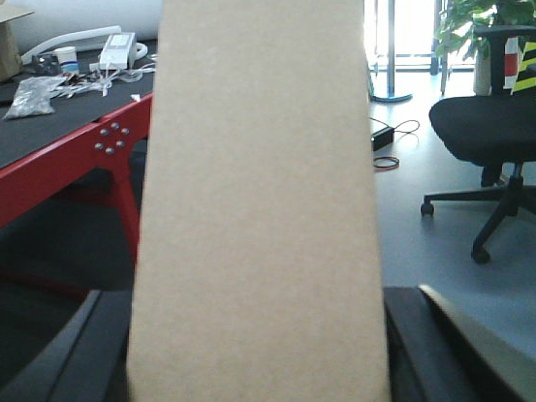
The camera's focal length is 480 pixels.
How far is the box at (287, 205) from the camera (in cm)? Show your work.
Physical span ≈ 4.4 cm
Opposite edges: (142, 205), (375, 205)
Apparent span = 375 − 142 = 233 px
Distance = focal length × physical span ÷ apparent span = 480 × 4.4 ÷ 233 = 9.1 cm
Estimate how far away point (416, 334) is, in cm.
8.7
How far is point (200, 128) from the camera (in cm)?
9.5
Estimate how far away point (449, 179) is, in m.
2.351
